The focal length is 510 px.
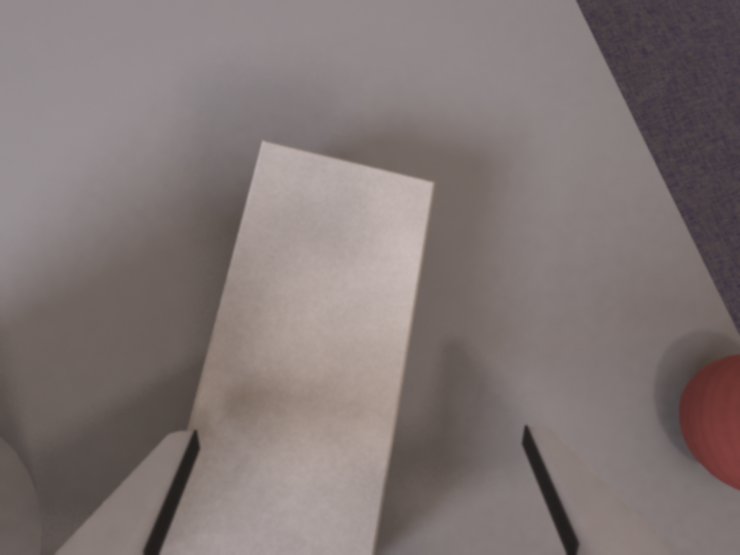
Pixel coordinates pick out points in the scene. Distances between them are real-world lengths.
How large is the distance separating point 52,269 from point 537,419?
159mm

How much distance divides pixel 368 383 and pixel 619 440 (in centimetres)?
10.1

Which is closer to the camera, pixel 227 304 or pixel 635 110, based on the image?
pixel 227 304

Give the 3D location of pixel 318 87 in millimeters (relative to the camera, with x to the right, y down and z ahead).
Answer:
(-18, -67, 182)

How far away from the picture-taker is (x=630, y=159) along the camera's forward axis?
196 millimetres

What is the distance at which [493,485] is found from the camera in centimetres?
16.1

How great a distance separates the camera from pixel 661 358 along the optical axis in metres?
0.18

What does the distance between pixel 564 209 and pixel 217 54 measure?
0.445 ft

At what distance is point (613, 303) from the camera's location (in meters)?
0.18

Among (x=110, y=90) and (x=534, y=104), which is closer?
(x=110, y=90)

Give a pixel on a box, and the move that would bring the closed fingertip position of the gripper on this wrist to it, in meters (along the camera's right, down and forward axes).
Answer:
(305, 361), offset (-0.014, -0.013, 0.018)

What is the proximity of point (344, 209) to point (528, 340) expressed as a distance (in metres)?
0.08

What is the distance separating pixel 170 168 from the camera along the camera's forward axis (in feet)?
0.55

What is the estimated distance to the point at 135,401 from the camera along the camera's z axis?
0.493 feet

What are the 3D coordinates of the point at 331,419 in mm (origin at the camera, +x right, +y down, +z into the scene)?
(-9, 33, 120)

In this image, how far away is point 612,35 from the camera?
4.405 ft

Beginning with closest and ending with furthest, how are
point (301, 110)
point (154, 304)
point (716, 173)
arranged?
1. point (154, 304)
2. point (301, 110)
3. point (716, 173)

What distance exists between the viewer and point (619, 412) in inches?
6.82
